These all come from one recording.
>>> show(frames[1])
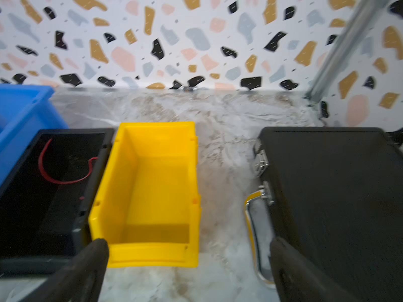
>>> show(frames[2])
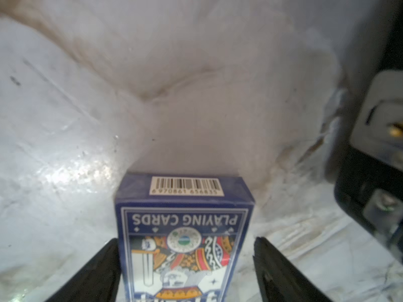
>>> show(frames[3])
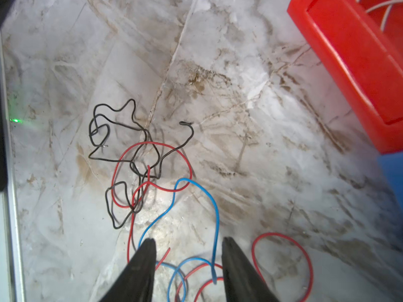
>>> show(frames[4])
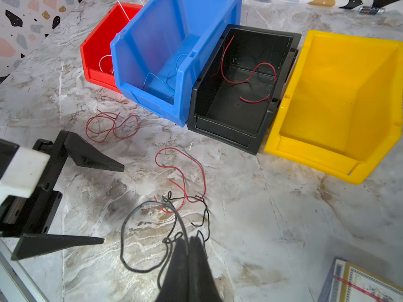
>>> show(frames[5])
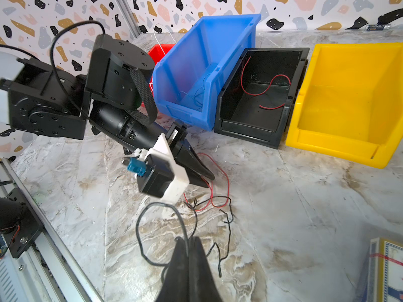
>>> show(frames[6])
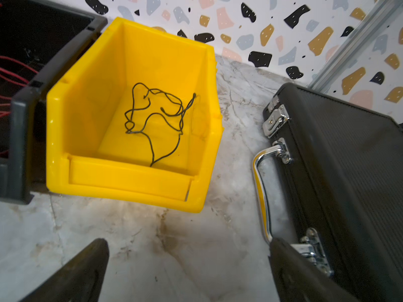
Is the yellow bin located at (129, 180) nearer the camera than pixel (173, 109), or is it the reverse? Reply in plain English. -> Weighing the yellow bin located at (129, 180) against pixel (173, 109) for camera distance, the nearer is the yellow bin located at (129, 180).
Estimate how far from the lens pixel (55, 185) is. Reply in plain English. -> From the lens, pixel (55, 185) is about 115 mm away.
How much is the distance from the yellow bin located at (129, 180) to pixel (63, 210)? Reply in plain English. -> A string stretched from the yellow bin located at (129, 180) to pixel (63, 210) would measure 67 mm.
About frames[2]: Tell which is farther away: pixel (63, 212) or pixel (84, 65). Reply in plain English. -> Given pixel (63, 212) and pixel (84, 65), the farther one from the lens is pixel (63, 212).
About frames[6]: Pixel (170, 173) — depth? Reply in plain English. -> Measured from the camera, pixel (170, 173) is 135 mm away.
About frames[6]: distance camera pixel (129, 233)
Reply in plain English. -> The camera sees pixel (129, 233) at a depth of 142 mm.
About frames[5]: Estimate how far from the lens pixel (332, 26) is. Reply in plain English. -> The range from the camera to pixel (332, 26) is 477 mm.
